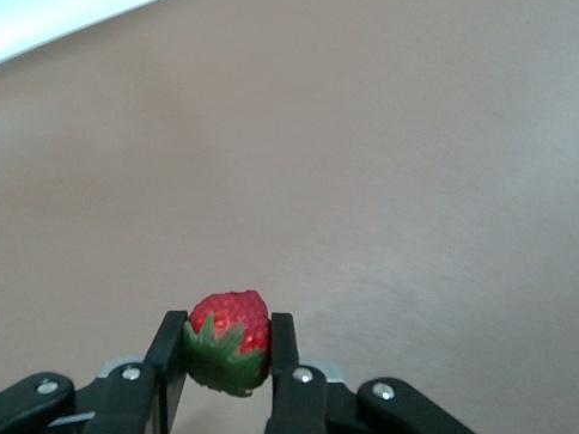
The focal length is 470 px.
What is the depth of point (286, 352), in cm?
13.3
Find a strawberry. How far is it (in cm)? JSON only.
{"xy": [227, 325], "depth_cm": 14.0}
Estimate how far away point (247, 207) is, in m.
0.31
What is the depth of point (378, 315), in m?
0.28
